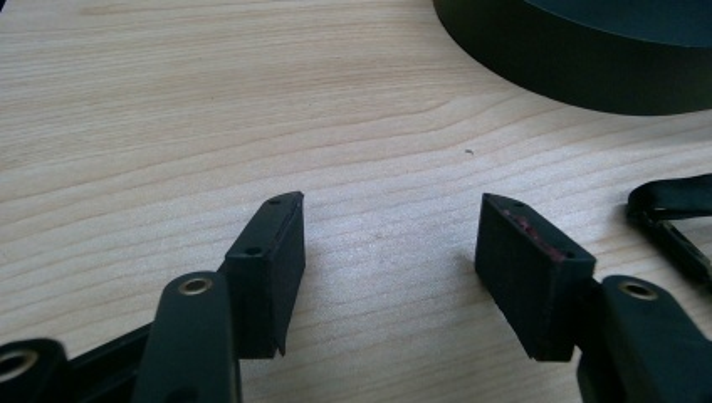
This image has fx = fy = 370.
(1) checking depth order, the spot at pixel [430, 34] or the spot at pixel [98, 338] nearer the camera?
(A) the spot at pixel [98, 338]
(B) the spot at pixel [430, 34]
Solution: A
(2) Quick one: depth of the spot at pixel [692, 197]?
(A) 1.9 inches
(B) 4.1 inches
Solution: B
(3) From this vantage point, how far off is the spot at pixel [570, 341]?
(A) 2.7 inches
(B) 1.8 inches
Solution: A
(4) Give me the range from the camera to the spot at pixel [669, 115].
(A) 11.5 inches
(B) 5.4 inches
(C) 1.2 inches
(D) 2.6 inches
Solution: B
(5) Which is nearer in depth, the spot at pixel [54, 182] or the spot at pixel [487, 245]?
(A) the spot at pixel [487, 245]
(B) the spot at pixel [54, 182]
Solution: A
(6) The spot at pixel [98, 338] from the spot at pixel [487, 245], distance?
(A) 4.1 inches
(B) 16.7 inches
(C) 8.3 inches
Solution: A
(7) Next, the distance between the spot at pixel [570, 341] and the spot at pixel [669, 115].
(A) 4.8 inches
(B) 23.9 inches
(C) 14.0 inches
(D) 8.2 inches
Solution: A
